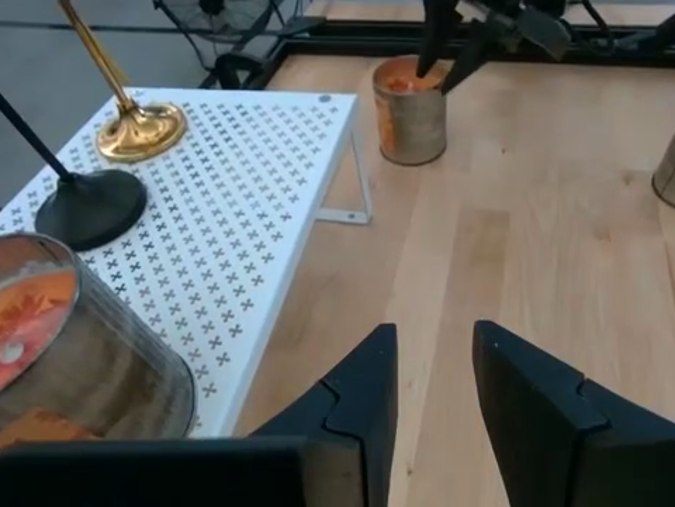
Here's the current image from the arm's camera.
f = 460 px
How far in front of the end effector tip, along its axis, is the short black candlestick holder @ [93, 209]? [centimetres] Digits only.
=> 17.7
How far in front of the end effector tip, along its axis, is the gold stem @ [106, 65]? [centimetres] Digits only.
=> 24.2
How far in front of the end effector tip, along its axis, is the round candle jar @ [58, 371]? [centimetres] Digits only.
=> 1.9
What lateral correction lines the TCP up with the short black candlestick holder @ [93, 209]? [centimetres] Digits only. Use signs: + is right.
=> -19.5
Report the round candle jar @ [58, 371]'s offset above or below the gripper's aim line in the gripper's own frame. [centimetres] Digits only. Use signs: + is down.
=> 2.3
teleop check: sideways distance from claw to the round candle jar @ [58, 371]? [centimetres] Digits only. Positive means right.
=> -11.0
